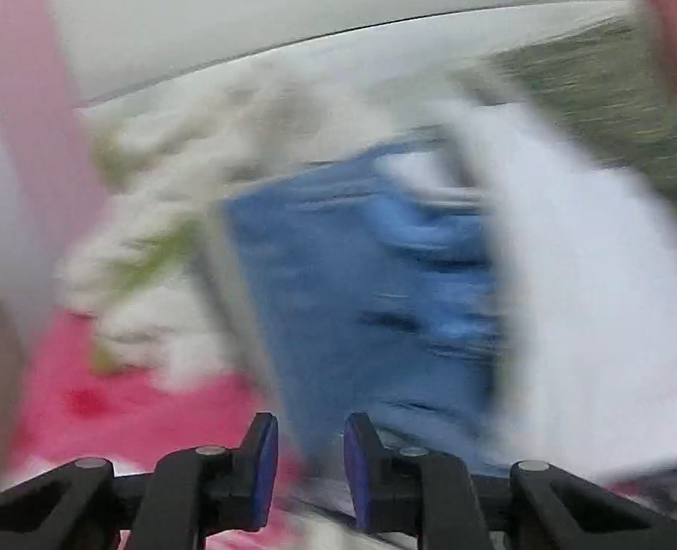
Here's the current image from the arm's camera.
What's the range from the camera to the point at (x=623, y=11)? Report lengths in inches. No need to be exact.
About 25 inches from the camera.
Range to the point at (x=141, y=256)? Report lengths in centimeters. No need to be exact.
Approximately 52 centimeters.
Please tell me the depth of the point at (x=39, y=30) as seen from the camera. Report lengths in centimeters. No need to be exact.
Close to 52 centimeters.
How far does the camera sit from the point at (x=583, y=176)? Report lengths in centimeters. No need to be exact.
I'd estimate 36 centimeters.
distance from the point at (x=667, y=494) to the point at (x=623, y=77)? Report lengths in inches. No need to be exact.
My estimate is 18 inches.
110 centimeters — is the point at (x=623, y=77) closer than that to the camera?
Yes.
